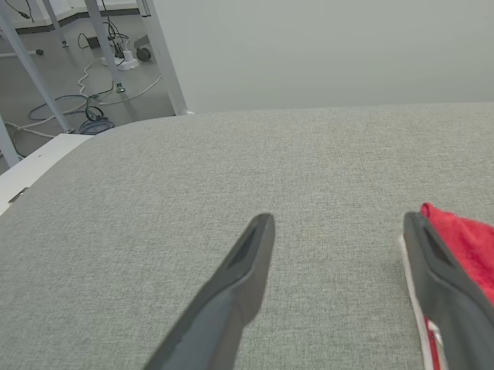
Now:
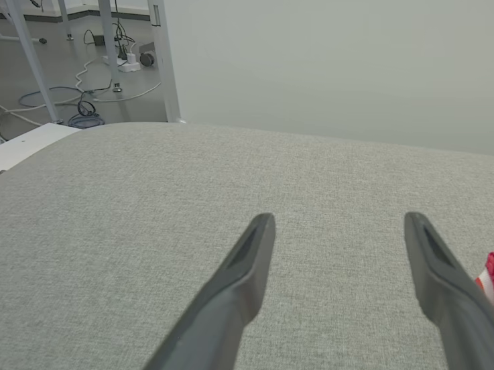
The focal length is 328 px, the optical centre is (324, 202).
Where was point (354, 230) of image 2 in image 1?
[387, 203]
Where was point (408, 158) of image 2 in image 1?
[431, 117]
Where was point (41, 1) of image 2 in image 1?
[29, 12]
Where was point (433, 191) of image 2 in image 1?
[464, 149]
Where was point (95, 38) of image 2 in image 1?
[89, 41]
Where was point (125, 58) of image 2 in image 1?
[122, 56]
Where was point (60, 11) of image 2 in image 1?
[50, 19]
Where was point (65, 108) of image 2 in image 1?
[74, 117]
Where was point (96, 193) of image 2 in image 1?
[118, 200]
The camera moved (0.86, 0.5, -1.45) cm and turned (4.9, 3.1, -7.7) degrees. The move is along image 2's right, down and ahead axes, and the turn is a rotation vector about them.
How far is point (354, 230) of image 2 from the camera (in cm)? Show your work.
Same point in image 1: (387, 203)
Lens distortion: small
With the camera's turn undone = (387, 203) rotated by (-4.9, -3.1, 7.7) degrees = (367, 238)
Disparity in x = 367 - 354 = 13 px
Pixels from centre = 367 - 324 = 43 px
Depth = (focal length × move right - pixels from centre × move ahead) / disparity = (328 × 0.86 - 43 × (-1.45)) / 13 = (282.08 - (-62.35)) / 13 = 344.43 / 13 = 26.5 cm
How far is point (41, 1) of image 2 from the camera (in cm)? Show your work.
Same point in image 1: (29, 12)
Lens distortion: too large to triangulate
Estimated depth ≈ 202.1 cm
